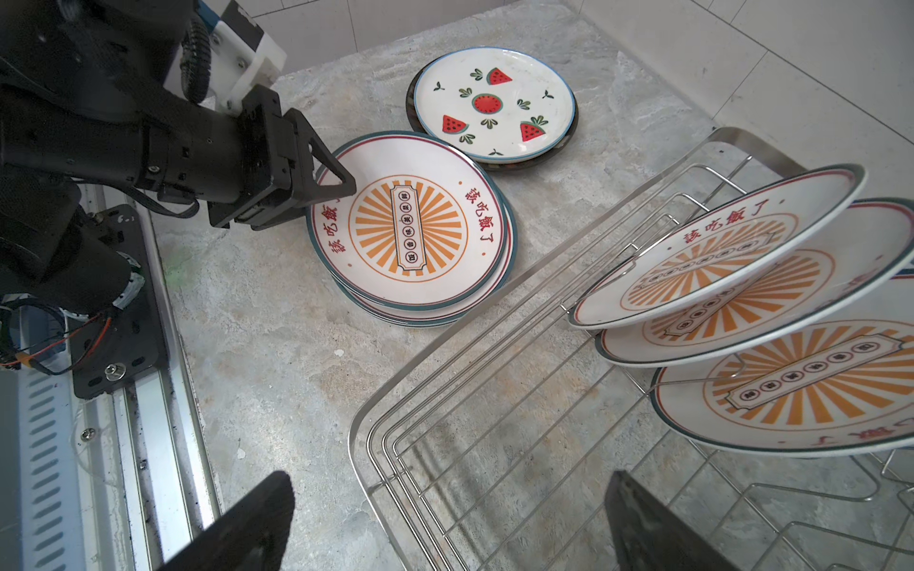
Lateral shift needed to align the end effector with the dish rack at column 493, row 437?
Right 5 centimetres

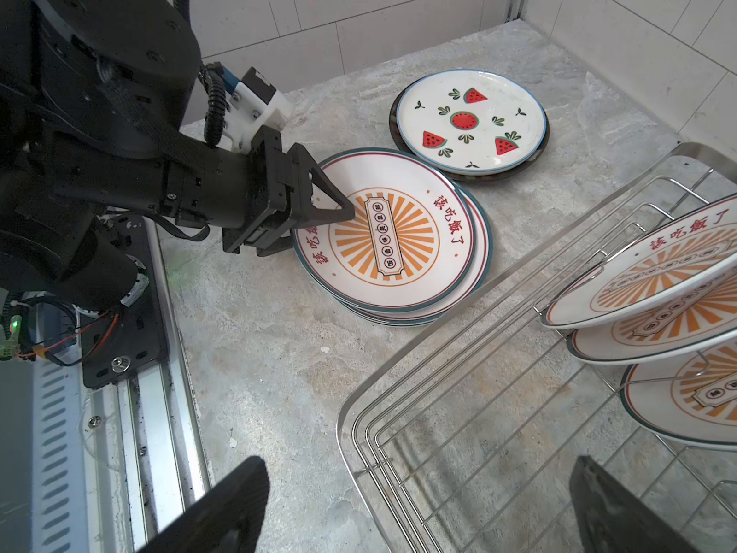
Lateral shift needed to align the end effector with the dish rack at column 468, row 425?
Right 6 centimetres

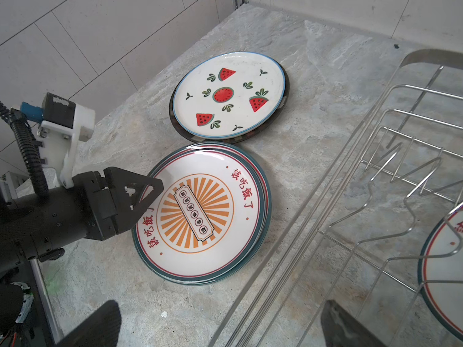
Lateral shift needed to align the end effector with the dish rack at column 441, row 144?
Right 31 centimetres

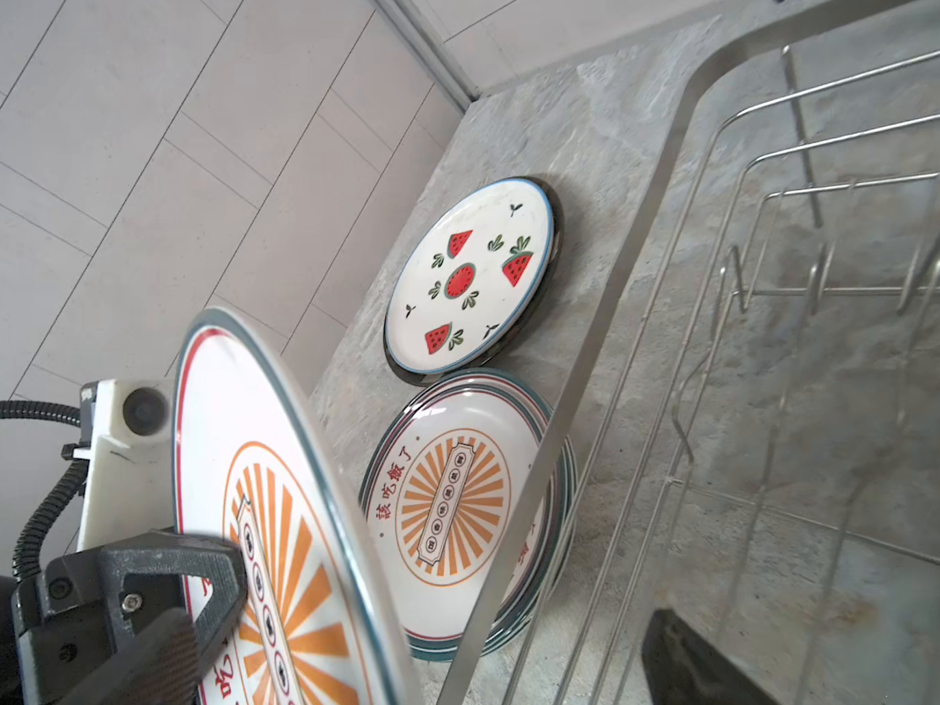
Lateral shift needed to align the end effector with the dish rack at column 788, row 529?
Right 19 centimetres

